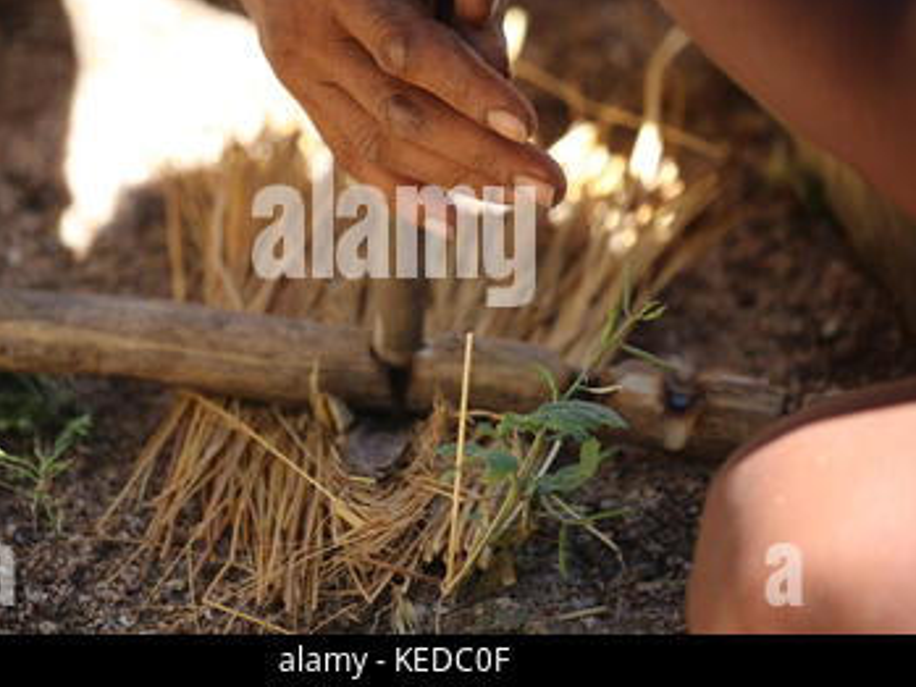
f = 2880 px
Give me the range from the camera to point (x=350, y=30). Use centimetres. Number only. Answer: 83.5
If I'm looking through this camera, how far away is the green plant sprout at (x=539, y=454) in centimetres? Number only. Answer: 88.9
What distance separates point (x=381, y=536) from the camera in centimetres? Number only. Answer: 88.5
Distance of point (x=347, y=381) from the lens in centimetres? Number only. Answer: 92.8
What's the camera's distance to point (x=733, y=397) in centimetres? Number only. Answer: 91.9
